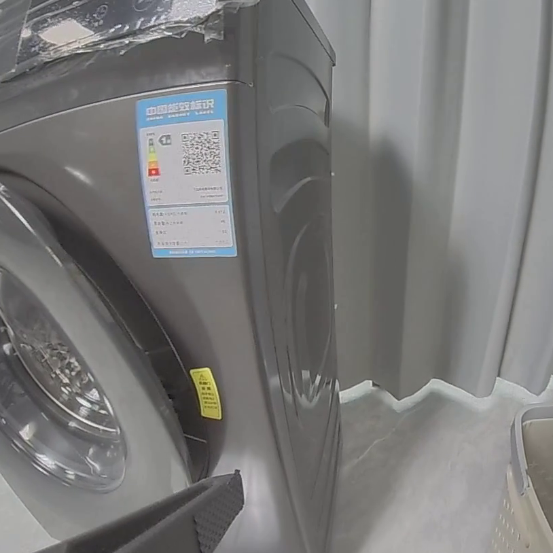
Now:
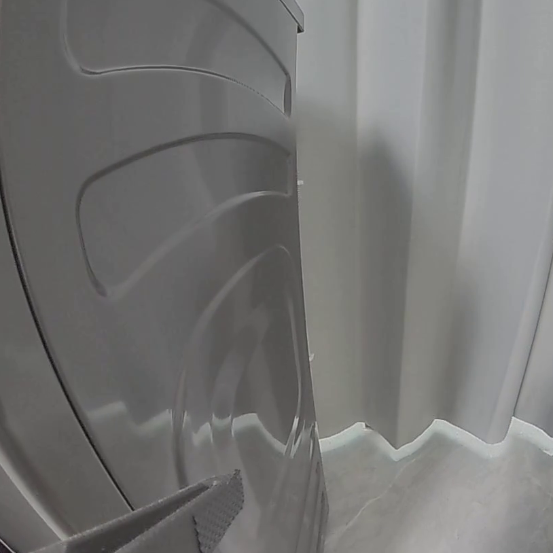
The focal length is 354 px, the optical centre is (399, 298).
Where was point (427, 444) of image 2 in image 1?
[425, 399]
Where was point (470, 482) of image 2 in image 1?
[461, 428]
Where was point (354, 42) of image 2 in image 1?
[368, 67]
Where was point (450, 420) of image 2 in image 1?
[444, 379]
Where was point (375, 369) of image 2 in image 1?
[381, 330]
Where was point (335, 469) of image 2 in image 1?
[347, 416]
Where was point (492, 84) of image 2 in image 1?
[475, 100]
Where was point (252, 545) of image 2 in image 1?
[305, 404]
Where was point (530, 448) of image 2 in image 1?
[513, 403]
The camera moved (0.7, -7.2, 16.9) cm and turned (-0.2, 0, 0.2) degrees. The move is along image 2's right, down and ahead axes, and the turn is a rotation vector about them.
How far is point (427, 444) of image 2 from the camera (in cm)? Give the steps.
In image 1: (425, 399)
Lens distortion: too large to triangulate
Depth ≈ 84.6 cm
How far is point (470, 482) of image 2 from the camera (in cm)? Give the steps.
In image 1: (461, 428)
Lens distortion: too large to triangulate
Depth ≈ 73.8 cm
